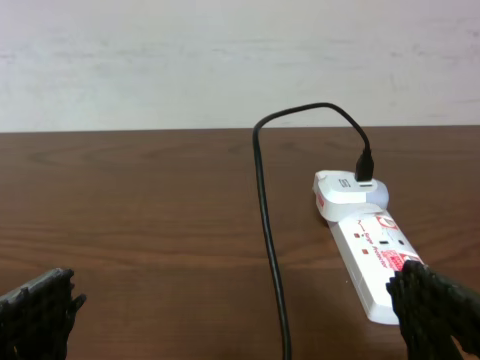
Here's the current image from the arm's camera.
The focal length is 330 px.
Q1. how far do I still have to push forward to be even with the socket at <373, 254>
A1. 17.0 cm in the pointing direction.

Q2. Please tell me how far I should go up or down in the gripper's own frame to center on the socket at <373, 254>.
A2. You'd move 11.5 cm down.

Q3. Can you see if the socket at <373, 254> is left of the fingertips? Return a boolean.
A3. False

